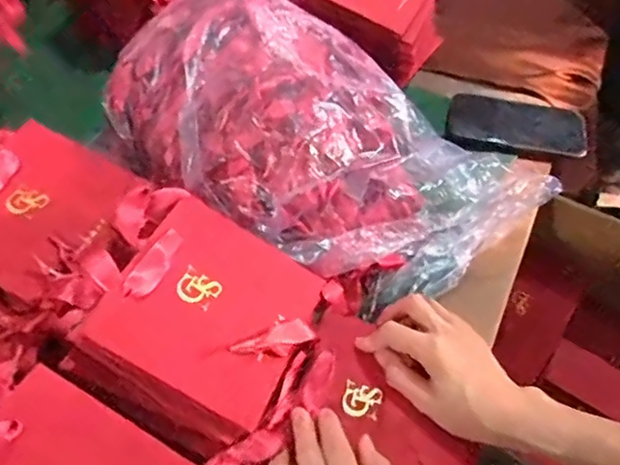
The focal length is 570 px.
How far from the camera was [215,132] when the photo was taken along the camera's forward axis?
520 mm

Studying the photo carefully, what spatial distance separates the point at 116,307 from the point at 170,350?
0.048m

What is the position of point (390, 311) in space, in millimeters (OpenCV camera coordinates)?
(72, 69, 501)

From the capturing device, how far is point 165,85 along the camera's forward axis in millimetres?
589

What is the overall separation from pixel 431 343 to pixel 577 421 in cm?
12.2

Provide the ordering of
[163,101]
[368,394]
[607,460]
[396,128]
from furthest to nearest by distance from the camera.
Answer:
[163,101], [396,128], [368,394], [607,460]

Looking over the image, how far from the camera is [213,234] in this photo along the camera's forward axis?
0.478 metres

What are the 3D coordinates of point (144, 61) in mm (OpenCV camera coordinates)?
(-176, -185, 622)

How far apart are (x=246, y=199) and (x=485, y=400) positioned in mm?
259

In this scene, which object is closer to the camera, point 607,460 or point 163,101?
point 607,460

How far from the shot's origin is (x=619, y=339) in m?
0.750

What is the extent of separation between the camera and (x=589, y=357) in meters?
0.770

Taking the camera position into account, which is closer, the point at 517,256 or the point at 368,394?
the point at 368,394

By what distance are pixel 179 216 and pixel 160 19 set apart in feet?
0.963

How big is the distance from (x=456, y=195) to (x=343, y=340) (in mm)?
163

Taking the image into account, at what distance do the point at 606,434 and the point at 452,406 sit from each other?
0.115 metres

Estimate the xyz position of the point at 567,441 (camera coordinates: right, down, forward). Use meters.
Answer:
(0.190, 0.153, 0.415)

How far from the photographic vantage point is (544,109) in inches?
26.57

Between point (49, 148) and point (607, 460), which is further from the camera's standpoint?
point (49, 148)

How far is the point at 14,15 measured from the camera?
68.2cm

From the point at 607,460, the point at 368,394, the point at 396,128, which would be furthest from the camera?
the point at 396,128

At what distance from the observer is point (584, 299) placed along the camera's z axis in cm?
76.2

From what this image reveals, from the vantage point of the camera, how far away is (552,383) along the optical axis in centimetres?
78.2
